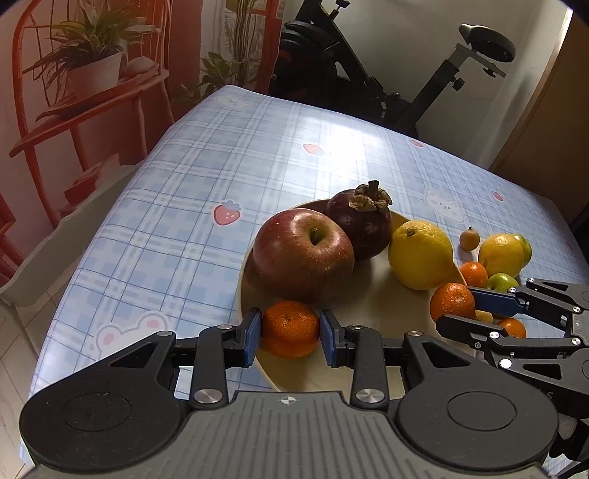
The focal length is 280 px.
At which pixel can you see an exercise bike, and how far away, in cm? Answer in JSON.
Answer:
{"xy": [434, 83], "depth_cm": 68.8}

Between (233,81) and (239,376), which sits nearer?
(239,376)

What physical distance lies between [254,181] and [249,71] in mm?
725

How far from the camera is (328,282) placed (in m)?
0.147

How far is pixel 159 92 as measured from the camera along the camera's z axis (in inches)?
21.08

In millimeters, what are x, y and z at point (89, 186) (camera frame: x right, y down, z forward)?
(-476, -143, 500)

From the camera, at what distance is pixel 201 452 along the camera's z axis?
0.040 m

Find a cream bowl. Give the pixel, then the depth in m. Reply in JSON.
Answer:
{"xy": [372, 309], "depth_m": 0.182}

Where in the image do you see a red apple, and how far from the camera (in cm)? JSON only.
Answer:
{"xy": [303, 254], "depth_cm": 14.2}

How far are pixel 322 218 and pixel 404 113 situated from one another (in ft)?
2.867

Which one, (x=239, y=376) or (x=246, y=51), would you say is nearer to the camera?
(x=239, y=376)

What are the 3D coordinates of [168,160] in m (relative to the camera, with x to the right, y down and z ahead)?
(-0.128, -0.089, 0.248)

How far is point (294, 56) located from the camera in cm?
85.0

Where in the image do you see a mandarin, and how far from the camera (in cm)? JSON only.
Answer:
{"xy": [290, 327], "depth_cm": 12.4}

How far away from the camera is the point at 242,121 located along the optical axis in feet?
1.075

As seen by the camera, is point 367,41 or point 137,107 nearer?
point 137,107

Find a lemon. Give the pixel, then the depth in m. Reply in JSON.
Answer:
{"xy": [422, 254], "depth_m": 0.171}

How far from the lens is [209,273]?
190 millimetres

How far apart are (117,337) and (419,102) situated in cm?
97.6

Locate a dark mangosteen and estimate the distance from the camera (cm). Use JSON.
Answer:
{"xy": [359, 220], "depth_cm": 17.6}

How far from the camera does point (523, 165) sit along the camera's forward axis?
47.3 centimetres

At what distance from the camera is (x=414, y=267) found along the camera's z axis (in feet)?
0.572

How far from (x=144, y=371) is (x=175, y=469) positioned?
3.6cm
